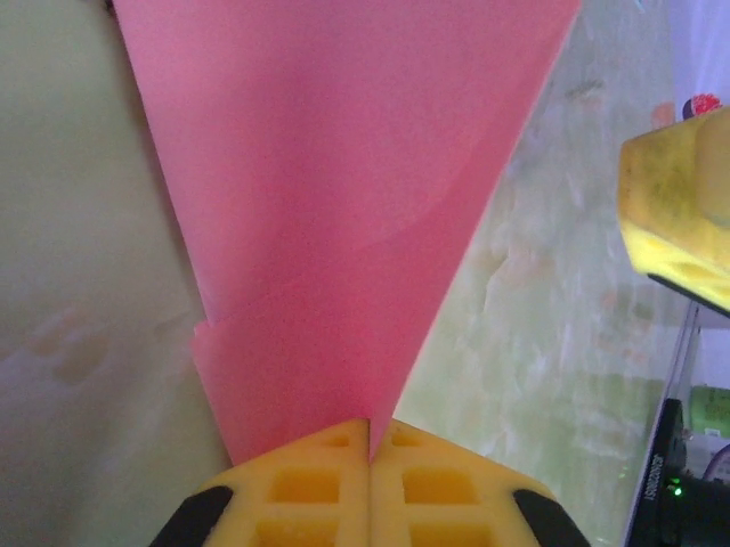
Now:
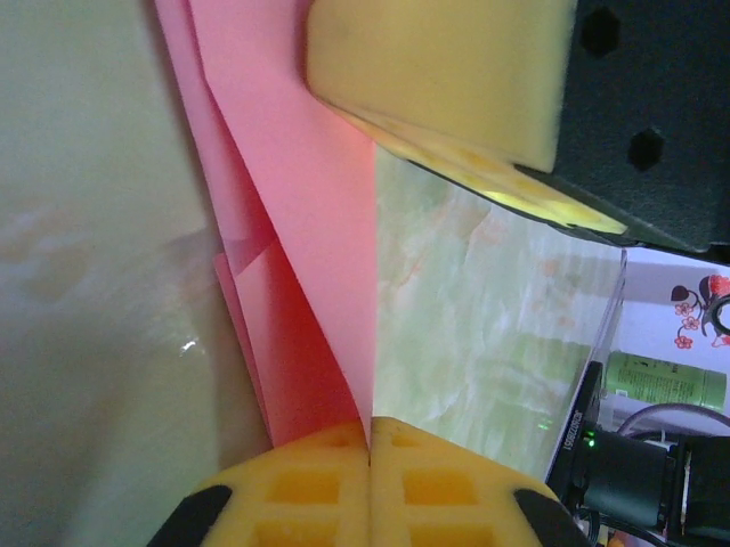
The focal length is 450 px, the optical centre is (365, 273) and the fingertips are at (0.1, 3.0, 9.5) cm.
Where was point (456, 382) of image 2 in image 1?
[491, 430]
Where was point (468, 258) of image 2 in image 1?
[487, 305]
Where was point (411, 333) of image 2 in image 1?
[429, 385]
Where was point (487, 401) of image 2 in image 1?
[533, 449]
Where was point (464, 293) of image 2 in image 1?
[488, 340]
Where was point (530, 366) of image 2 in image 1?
[585, 407]
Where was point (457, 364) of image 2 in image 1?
[489, 412]
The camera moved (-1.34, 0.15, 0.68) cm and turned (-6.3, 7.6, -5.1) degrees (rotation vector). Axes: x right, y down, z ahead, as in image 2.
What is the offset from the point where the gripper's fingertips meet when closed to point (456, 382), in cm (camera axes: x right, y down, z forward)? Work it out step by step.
In image 1: (491, 430)
Lens distortion: small
With the camera's turn undone = (491, 430) rotated by (6.3, -7.6, 5.1) degrees = (414, 380)
Parallax in x = 414 - 456 = -42 px
Pixels from centre = 414 - 365 = 49 px
Depth = (focal length × move right - pixels from centre × move ahead) / parallax = (450 × (-1.34) - 49 × 0.68) / (-42) = (-603 - 33.32) / (-42) = -636.32 / (-42) = 15.2 cm
Right of the camera = (x - centre x) × depth / focal length = (456 - 365) × 15.2 / 450 = 3.1 cm
Down from the camera = (y - centre y) × depth / focal length = (382 - 273) × 15.2 / 450 = 3.7 cm
Offset = (right, down, depth) - fingertips = (3.1, 3.7, 15.2) - (0.1, 3.0, 9.5) = (3.0, 0.7, 5.7) cm
Between the fingers? no
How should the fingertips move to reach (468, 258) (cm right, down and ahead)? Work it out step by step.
In image 1: (487, 305)
Lens distortion: small
With the camera's turn undone = (487, 305) rotated by (6.3, -7.6, 5.1) degrees = (424, 263)
Parallax in x = 424 - 468 = -44 px
Pixels from centre = 424 - 365 = 59 px
Depth = (focal length × move right - pixels from centre × move ahead) / parallax = (450 × (-1.34) - 59 × 0.68) / (-44) = (-603 - 40.12) / (-44) = -643.12 / (-44) = 14.6 cm
Right of the camera = (x - centre x) × depth / focal length = (468 - 365) × 14.6 / 450 = 3.3 cm
Down from the camera = (y - centre y) × depth / focal length = (258 - 273) × 14.6 / 450 = -0.5 cm
Offset = (right, down, depth) - fingertips = (3.3, -0.5, 14.6) - (0.1, 3.0, 9.5) = (3.2, -3.5, 5.1) cm
Between the fingers? no
